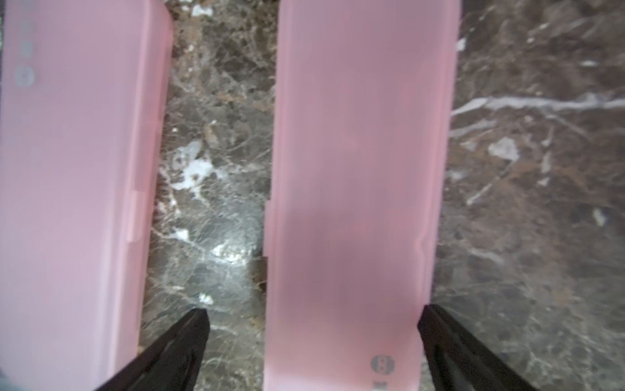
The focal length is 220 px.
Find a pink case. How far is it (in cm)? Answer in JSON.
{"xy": [368, 54], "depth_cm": 10.7}
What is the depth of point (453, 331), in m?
0.08
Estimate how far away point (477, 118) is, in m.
0.10
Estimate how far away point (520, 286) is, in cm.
11.0
